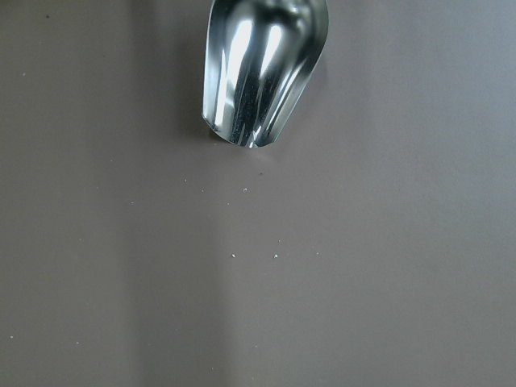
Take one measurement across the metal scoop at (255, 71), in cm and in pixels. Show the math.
Real span ≈ 9.0 cm
Opposite edges: (204, 68), (310, 75)
Span in pixels = √((310 − 204)² + (75 − 68)²) = 106 px
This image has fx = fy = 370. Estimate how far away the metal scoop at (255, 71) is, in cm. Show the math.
Depth = focal length × real span / span in pixels = 370 × 9.0 / 106 = 31.4 cm
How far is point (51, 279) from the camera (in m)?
0.35
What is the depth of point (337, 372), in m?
0.35
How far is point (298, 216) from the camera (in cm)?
34.3
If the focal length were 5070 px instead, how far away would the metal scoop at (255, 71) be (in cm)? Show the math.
Depth = focal length × real span / span in pixels = 5070 × 9.0 / 106 = 430.5 cm
